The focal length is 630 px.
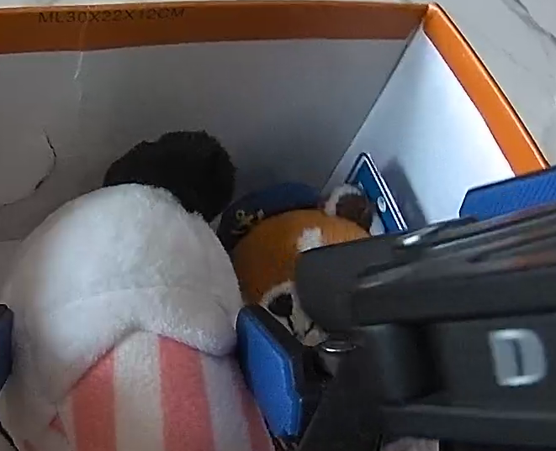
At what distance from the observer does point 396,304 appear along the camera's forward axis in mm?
67

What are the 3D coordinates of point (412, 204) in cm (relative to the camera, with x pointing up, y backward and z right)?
(0.7, -22.6, 4.9)

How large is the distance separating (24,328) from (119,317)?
24mm

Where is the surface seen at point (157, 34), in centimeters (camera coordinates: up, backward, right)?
(5.3, -16.7, -3.3)

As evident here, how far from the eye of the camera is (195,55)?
179mm

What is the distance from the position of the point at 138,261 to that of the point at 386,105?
4.98 inches

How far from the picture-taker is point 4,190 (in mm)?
200

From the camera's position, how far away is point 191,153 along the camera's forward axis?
6.63 inches

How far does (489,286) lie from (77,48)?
139 millimetres

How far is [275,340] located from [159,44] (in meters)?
0.093

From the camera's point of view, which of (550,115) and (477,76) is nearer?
(477,76)

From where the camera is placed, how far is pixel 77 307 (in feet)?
0.436

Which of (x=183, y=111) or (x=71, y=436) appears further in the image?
(x=183, y=111)

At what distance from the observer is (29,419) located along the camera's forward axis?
0.130 metres

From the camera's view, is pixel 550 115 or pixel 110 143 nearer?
pixel 110 143

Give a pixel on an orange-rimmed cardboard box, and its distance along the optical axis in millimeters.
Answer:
(79, 28), 155 millimeters

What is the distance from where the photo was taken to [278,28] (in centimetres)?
18.3

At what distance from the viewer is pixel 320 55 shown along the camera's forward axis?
20.0 cm
